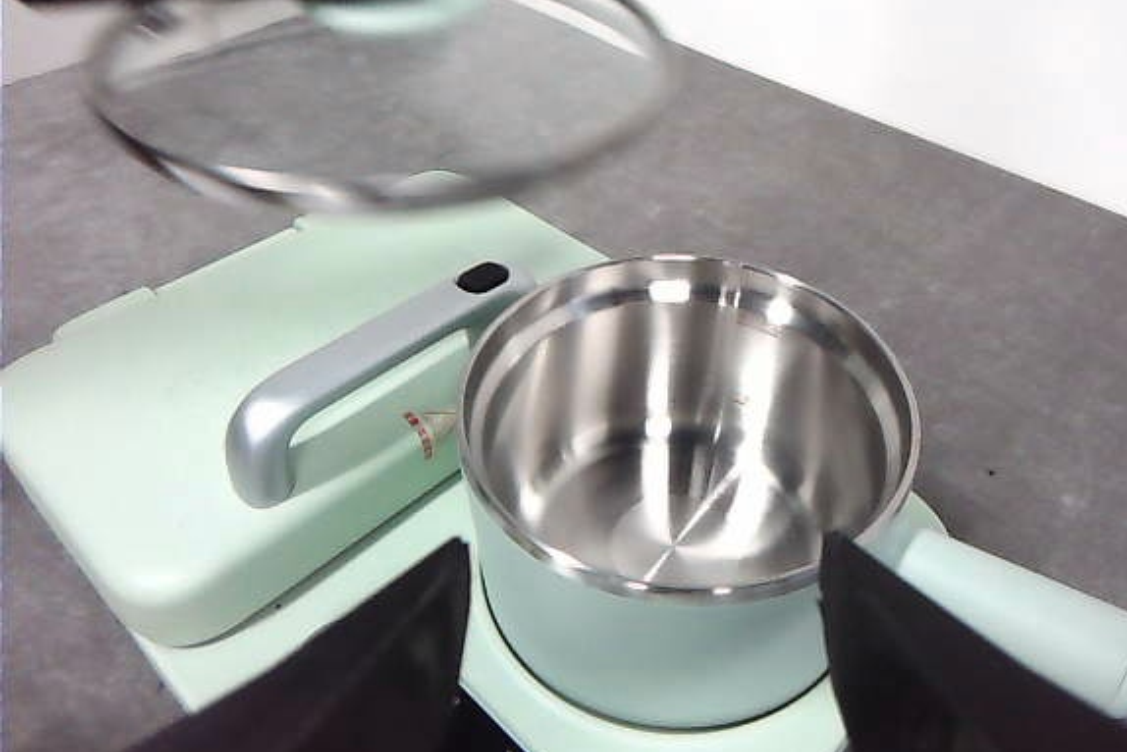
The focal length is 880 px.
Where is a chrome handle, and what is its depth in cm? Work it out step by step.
Location: (352, 362)
Edge pixels: (232, 475), (482, 263)
Apparent size = sqrt((482 - 232)^2 + (475 - 263)^2) = 328 px
Actual size: about 12.6 cm
Depth = focal length * actual size / apparent size = 880 * 12.6 / 328 = 33.8 cm
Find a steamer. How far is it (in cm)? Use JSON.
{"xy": [688, 476], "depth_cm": 36.9}
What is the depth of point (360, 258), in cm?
44.3
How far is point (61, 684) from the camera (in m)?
0.36
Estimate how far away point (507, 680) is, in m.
0.32
